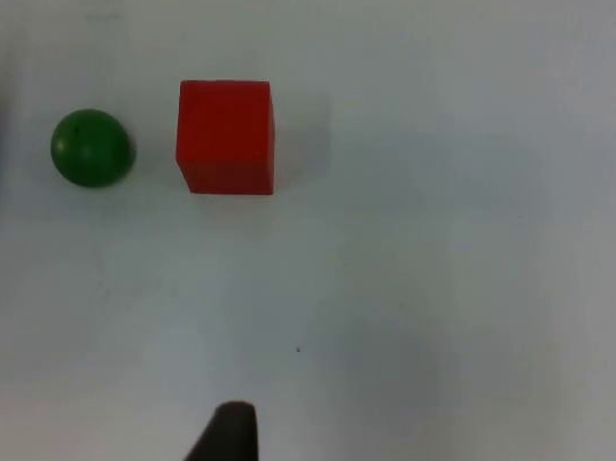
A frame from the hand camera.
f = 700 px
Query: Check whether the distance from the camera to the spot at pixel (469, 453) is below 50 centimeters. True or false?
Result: true
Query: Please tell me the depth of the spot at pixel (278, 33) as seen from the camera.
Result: 44.8 centimeters
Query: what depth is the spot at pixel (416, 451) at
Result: 35.7 centimeters
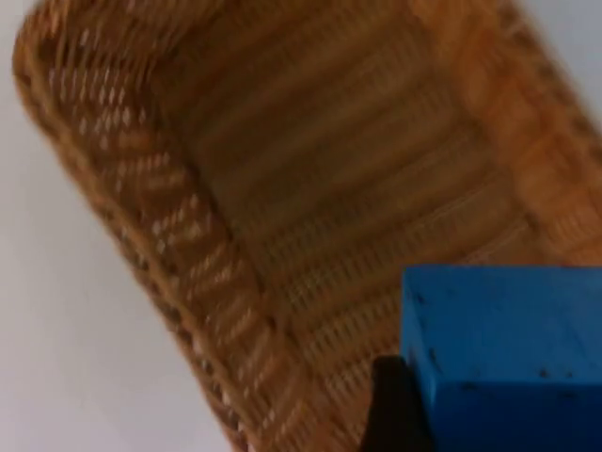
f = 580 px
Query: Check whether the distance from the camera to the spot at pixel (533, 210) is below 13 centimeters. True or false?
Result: false
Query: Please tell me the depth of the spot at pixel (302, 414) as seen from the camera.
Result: 26.6 centimeters
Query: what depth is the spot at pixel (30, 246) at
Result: 31.3 centimeters
